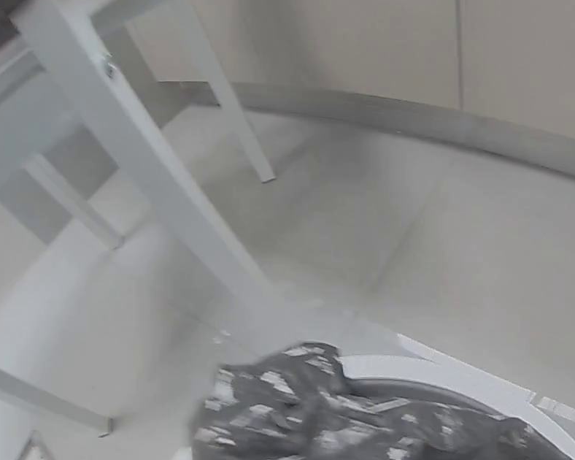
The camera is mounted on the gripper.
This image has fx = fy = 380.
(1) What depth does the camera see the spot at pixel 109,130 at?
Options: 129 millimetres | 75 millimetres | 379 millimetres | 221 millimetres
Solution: 221 millimetres
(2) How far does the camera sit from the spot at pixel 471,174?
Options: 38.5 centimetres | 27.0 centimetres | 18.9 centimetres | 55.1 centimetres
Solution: 55.1 centimetres
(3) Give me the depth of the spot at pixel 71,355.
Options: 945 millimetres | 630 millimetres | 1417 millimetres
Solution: 630 millimetres
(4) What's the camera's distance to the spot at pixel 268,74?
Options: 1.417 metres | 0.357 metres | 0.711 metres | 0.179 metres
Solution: 0.711 metres
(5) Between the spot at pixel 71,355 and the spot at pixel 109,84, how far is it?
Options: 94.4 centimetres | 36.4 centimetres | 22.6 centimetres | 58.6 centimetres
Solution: 58.6 centimetres
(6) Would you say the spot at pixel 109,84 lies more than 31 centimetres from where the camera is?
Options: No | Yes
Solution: No
